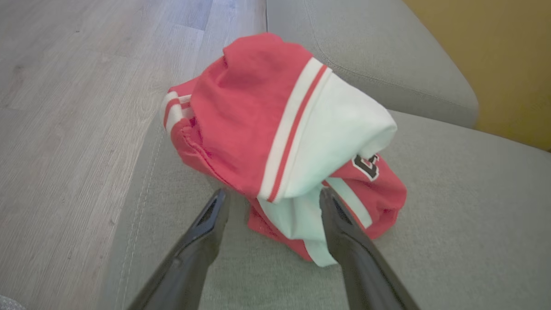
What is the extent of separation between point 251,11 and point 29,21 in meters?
0.967

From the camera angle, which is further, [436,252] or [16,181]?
[16,181]

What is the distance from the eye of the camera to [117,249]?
20.9cm

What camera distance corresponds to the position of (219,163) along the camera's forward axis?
14.2cm

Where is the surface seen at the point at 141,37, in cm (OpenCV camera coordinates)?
(-52.5, -46.0, 89.3)

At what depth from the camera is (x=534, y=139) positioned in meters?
0.619

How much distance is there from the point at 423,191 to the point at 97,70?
945mm

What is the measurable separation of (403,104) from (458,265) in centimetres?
41.1

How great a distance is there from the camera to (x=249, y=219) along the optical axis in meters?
0.214

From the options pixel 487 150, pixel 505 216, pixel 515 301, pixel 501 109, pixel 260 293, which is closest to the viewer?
pixel 260 293

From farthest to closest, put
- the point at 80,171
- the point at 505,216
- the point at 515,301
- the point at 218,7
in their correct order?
the point at 218,7, the point at 80,171, the point at 505,216, the point at 515,301

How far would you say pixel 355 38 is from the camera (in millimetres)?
588

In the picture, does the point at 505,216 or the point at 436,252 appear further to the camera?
the point at 505,216

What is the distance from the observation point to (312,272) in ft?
0.675

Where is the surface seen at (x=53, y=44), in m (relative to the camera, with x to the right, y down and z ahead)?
(-0.746, -0.372, 0.741)

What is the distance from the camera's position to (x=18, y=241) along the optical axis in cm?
43.1

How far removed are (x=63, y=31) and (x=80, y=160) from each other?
574 mm

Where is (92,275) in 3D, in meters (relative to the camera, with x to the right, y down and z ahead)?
(-0.365, 0.240, 0.440)

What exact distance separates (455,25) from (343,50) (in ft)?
1.877

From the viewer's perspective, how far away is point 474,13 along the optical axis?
0.733 m

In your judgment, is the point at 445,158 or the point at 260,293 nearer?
the point at 260,293

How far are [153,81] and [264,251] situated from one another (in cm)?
78.1

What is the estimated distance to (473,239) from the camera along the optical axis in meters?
0.288
